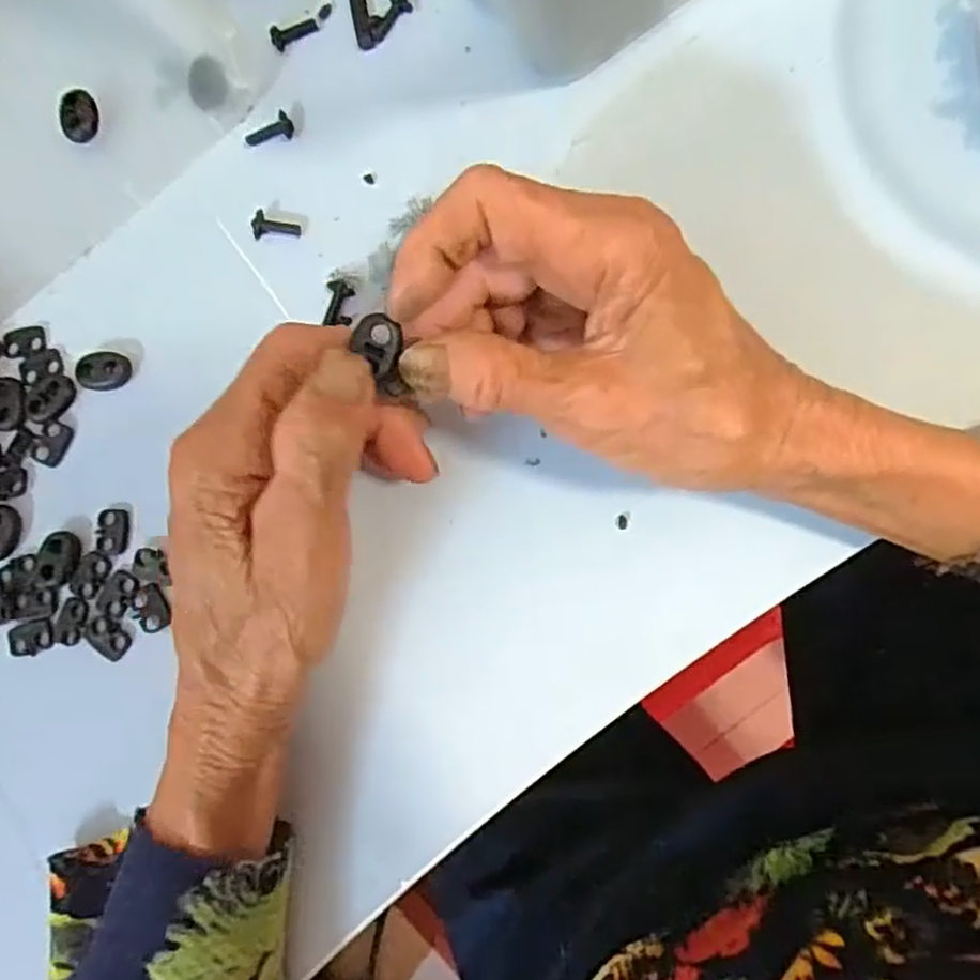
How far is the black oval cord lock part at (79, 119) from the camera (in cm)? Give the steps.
Opposite edges: (78, 88), (78, 144)
Actual size ≈ 2.3 cm
Apparent size = 144 - 88 = 56 px
Focal length ≈ 730 px
Depth = focal length · actual size / apparent size = 730 · 2.3 / 56 = 30.0 cm
